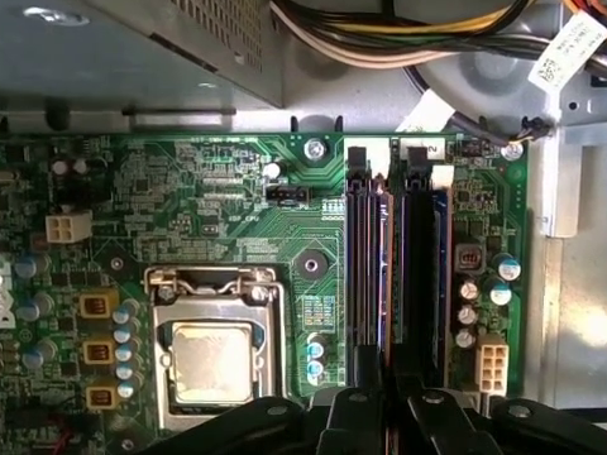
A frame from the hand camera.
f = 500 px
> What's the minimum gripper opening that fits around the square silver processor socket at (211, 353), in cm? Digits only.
3.1
